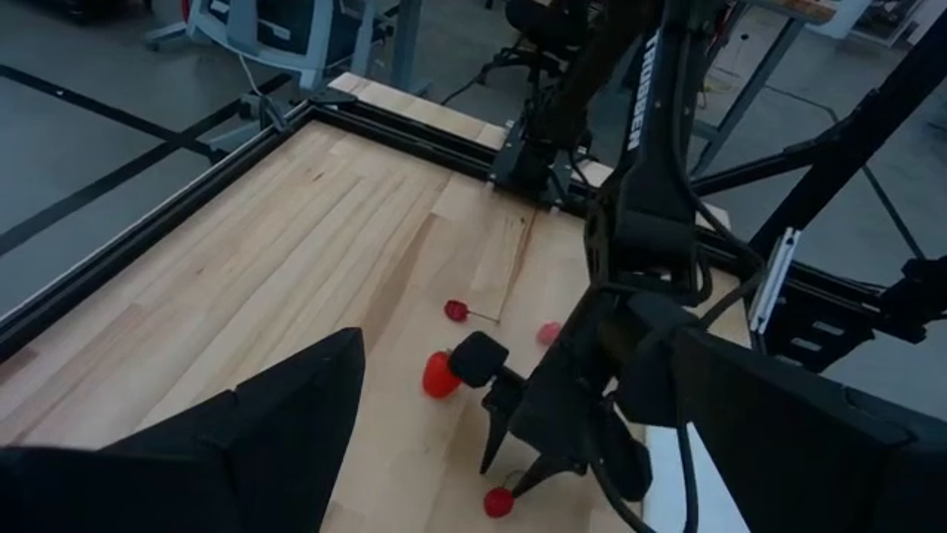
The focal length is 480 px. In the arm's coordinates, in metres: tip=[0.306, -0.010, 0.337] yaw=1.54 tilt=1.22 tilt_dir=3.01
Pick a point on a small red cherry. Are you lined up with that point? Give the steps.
Small red cherry: pixel (438, 382)
Where the gripper would land if lowered vertically: below the picture
Offset right in the picture ≈ 0.035 m
Offset up in the picture ≈ 0.216 m
Picture right, in the arm's axes = (cos(yaw), sin(yaw)) = (cos(1.54), sin(1.54)) = (0.031, 1.000)
Picture up, in the arm's axes = (-sin(yaw), cos(yaw)) = (-1.000, 0.031)
Move = offset right × picture right + offset up × picture up = 0.035 × (0.031, 1.000) + 0.216 × (-1.000, 0.031) = (-0.215, 0.042) m
Goal = tip + move = (0.306, -0.010) + (-0.215, 0.042) = (0.091, 0.032) m
Distance to move = √((-0.215)² + 0.042²) = 0.219 m
Lined up (within 0.02 m)? 0.219 ≥ 0.02, so no
